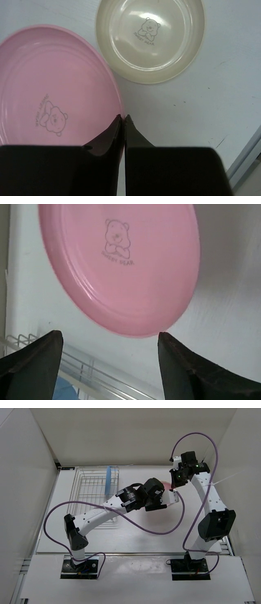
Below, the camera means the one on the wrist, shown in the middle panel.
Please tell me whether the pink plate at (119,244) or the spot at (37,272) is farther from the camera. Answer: The spot at (37,272).
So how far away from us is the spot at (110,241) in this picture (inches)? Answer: Roughly 9.9 in.
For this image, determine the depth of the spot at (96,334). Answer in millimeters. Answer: Roughly 497 mm.
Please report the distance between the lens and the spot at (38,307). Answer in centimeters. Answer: Roughly 57.7 cm.
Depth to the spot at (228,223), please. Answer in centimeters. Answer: Roughly 35.1 cm.
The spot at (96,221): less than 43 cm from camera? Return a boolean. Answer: True
